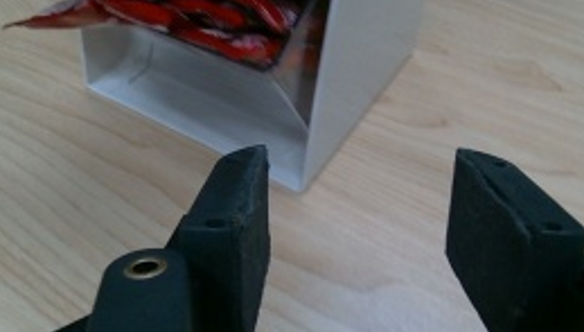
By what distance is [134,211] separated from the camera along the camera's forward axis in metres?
0.218

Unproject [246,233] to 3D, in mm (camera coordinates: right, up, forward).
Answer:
(-7, -11, 78)

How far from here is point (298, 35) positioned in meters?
0.166

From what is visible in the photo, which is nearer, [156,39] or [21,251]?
[21,251]

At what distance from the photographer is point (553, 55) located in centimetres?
28.8

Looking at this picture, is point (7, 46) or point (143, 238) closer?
point (143, 238)

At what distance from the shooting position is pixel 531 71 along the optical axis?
0.279 meters

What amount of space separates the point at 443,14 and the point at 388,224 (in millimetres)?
173

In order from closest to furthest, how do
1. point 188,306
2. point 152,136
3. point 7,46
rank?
point 188,306
point 152,136
point 7,46

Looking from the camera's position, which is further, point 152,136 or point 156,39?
point 156,39

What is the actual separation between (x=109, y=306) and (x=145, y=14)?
0.348 ft

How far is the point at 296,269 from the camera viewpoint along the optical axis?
0.198 m

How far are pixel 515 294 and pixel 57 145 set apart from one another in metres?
0.227

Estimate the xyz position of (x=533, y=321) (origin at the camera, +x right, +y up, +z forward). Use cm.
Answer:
(3.8, -2.5, 7.5)

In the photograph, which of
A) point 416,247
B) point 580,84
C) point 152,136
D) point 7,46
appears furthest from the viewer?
point 7,46

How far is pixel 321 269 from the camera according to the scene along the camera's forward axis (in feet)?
0.649

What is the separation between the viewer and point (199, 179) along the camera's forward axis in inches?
9.04

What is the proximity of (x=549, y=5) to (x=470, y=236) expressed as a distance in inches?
11.71

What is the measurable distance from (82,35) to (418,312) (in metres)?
0.210

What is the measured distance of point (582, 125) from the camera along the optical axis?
0.250m

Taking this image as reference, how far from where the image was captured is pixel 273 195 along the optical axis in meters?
0.223

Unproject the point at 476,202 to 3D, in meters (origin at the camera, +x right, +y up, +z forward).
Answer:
(0.034, -0.007, 0.089)

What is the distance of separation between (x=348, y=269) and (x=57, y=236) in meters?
0.123
